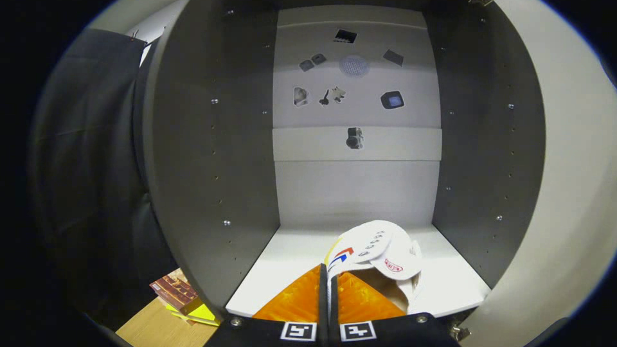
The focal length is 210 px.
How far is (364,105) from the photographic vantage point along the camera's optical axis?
353 mm

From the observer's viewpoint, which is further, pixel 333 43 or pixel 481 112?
pixel 333 43

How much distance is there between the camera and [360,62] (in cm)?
34.0

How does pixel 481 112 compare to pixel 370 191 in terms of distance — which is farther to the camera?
pixel 370 191

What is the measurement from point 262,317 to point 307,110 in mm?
361

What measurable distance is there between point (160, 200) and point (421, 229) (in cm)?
41.1

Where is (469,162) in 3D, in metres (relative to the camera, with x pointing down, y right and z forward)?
(-0.021, 0.232, 0.241)

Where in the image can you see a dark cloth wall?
(85, 165)

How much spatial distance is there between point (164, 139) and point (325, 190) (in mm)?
300

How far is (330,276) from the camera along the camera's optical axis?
0.125 m

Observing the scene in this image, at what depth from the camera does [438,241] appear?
29.4 centimetres

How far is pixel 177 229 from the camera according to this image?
0.484 ft

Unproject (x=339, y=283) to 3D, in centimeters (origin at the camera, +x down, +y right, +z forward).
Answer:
(7.7, 1.8, 11.2)

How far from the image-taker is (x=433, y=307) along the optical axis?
0.152 m

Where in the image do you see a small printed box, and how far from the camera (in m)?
[179, 296], 0.377 m

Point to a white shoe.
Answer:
[384,255]

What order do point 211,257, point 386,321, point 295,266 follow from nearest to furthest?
point 386,321
point 211,257
point 295,266

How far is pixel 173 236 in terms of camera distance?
141 mm

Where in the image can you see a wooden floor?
[169,332]

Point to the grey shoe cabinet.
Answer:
[202,151]

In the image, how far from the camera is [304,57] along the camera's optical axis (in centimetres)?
35.3
